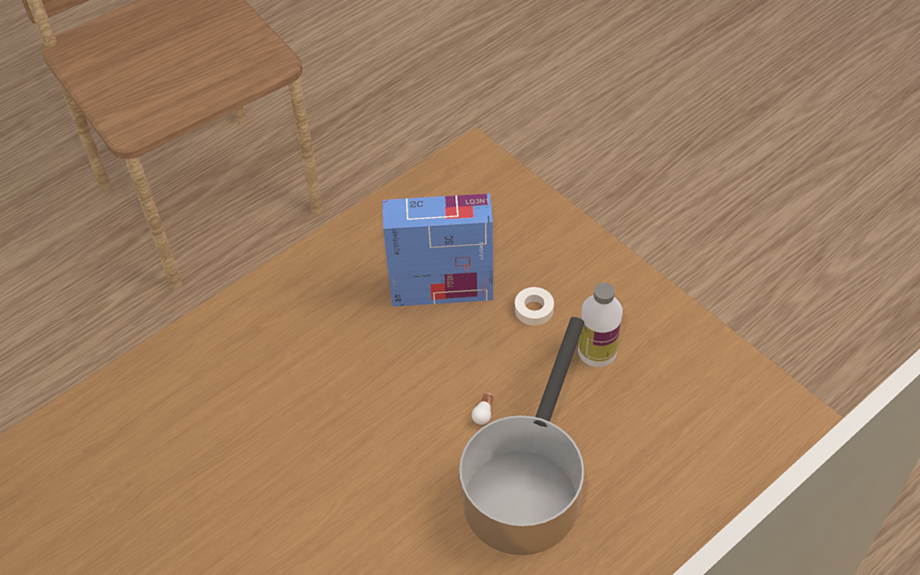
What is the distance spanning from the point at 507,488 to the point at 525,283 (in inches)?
14.76

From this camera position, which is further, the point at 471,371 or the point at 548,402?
the point at 471,371

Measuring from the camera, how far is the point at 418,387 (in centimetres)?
185.0

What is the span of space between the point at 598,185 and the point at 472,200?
116.7 cm

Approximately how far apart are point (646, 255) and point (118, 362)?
52.66 inches

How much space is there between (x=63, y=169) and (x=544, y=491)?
5.883 feet

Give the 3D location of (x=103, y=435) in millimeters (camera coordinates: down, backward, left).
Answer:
(221, -1813, 533)

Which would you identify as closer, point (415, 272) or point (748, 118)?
point (415, 272)

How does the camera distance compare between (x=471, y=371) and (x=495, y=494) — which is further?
(x=471, y=371)

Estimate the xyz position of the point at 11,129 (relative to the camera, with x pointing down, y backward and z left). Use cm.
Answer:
(-40.6, -310.5, 114.9)

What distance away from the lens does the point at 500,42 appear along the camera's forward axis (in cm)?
325.7

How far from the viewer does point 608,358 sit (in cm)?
185.0

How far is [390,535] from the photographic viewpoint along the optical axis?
5.582 feet

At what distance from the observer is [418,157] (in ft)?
9.862

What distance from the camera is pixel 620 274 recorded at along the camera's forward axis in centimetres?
197.2

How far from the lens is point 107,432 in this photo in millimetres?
1815

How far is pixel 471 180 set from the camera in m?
2.106
